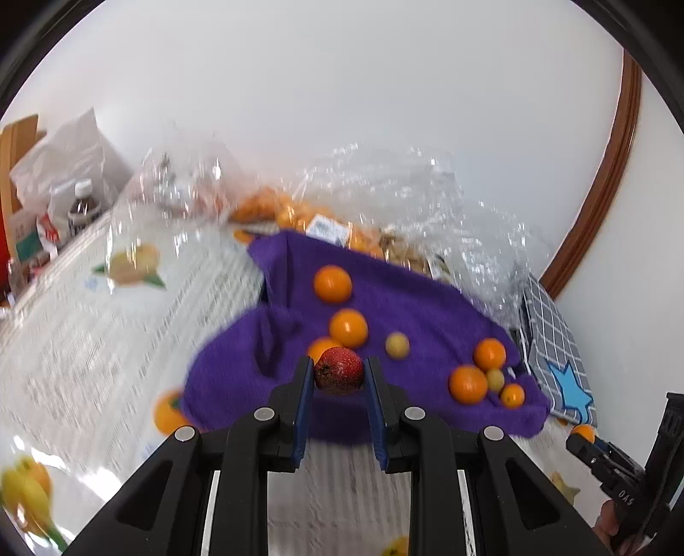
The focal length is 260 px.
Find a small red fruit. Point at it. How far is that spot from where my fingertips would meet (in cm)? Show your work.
Where the fingertips would meet: at (337, 365), depth ≈ 13.1 cm
Small red fruit: at (340, 370), depth ≈ 11.4 cm
Forward = object depth - fingertip depth = 11.4 - 13.1 = -1.7 cm
Right of the fingertips ≈ 0.1 cm
Down from the fingertips ≈ -0.2 cm
Straight-line distance = √(forward² + right² + down²) = √((-1.7)² + 0.1² + (-0.2)²) = 1.7 cm
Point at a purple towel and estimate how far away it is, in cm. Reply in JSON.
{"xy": [428, 308], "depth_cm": 34.6}
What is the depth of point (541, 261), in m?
0.573
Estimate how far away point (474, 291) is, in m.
0.367
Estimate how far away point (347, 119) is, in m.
0.370
